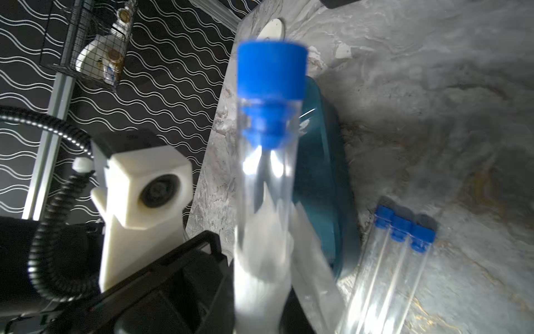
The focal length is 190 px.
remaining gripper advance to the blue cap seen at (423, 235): 2.2 inches
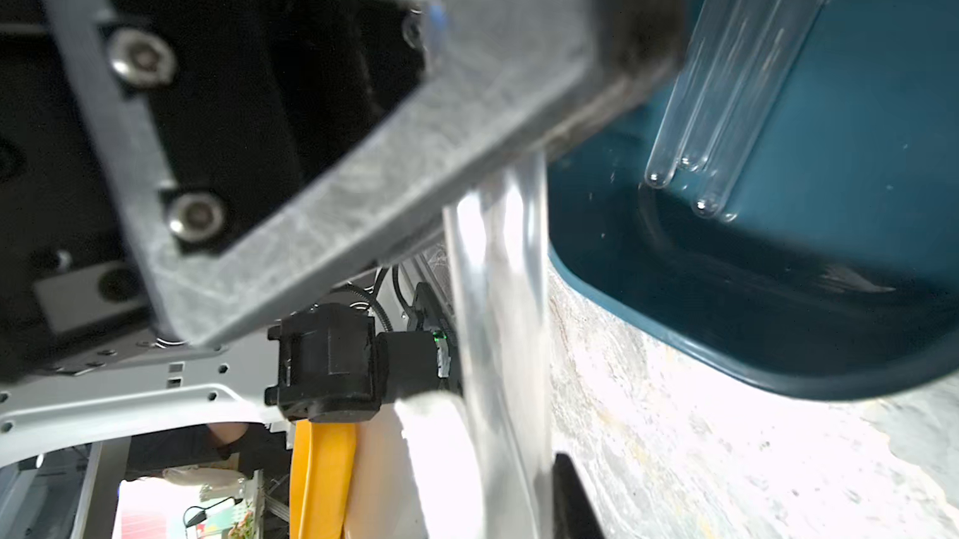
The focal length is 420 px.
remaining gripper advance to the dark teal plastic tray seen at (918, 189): 2.6 inches
